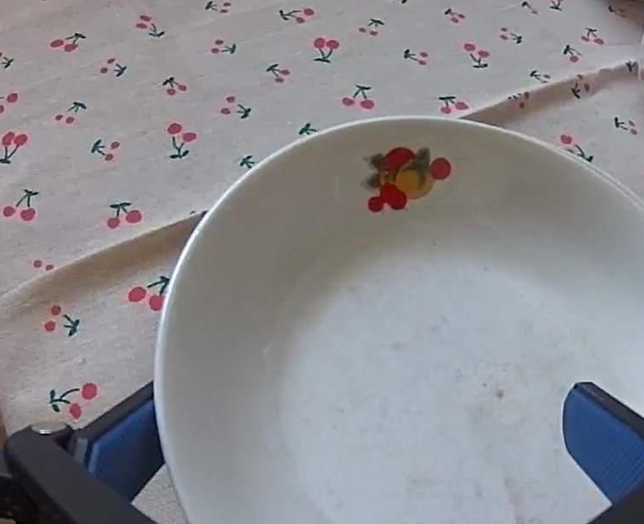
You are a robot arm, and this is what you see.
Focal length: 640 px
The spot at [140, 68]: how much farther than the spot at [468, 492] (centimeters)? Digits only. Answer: 12.2
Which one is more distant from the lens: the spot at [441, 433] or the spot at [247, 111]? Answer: spot at [247, 111]
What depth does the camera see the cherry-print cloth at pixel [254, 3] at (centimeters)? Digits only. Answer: 30.8
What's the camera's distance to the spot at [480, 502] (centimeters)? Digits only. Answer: 15.4
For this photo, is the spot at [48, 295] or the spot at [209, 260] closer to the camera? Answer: spot at [209, 260]
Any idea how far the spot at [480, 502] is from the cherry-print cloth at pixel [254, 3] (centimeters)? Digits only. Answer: 25.9
